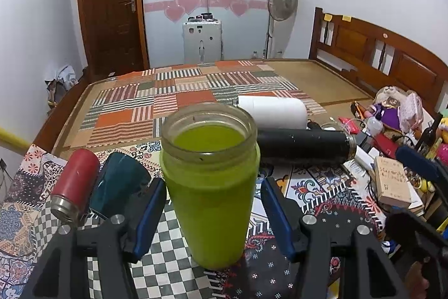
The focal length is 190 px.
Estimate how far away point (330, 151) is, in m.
0.280
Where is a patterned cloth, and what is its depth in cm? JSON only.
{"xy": [183, 292], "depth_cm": 16.0}
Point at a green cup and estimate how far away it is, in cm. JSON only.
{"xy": [211, 187], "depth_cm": 9.3}
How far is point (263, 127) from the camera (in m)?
0.315
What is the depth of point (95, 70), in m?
2.348
